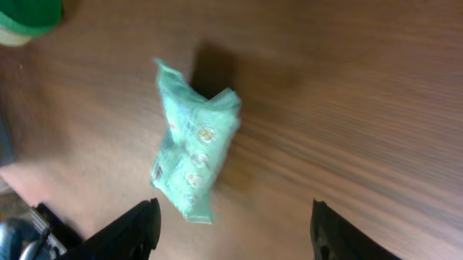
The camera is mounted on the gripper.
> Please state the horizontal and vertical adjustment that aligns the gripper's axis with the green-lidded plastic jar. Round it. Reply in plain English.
The in-plane displacement between the gripper axis and the green-lidded plastic jar amounts to 21 cm left and 8 cm up.
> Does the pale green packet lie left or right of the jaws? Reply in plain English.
For alignment with the pale green packet, the direction of travel is left.
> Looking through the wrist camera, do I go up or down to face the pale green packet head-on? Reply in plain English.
To face the pale green packet head-on, the arm should shift in its camera frame up.
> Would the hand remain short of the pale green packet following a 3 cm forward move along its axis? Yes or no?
yes
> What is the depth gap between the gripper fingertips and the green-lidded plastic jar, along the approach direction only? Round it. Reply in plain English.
The green-lidded plastic jar lies ahead of the gripper tips, along the gripper axis, by 20 cm.
